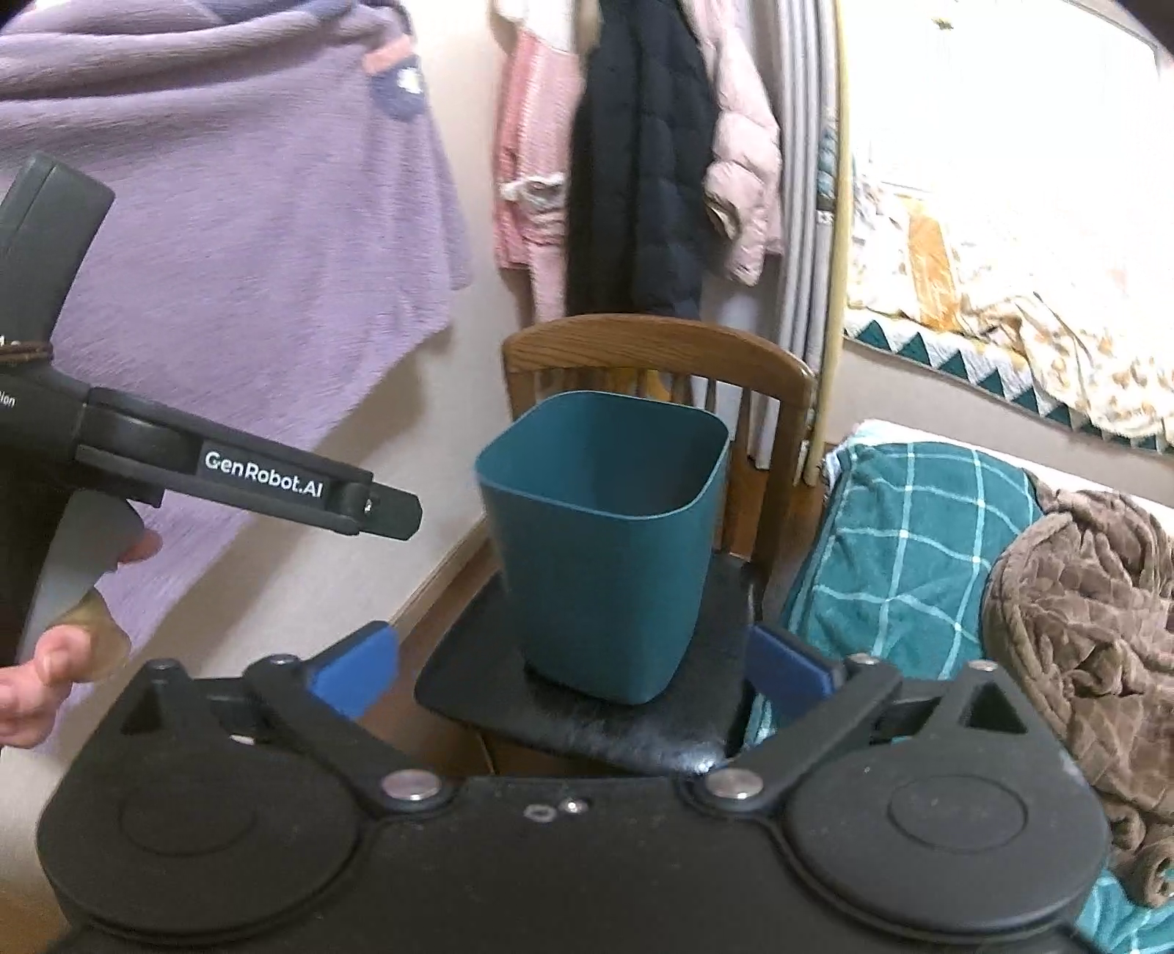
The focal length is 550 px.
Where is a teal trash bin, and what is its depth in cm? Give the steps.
Position in the image: (601, 492)
Opposite edges: (564, 684), (613, 394)
Size in the image = √((613 − 564)² + (684 − 394)²) = 294 px
Actual size ≈ 34.2 cm
Depth = focal length × actual size ÷ size in the image = 550 × 34.2 ÷ 294 = 64.0 cm
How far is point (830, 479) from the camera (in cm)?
98.2
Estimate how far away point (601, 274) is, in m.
1.11
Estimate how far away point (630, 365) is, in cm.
75.8
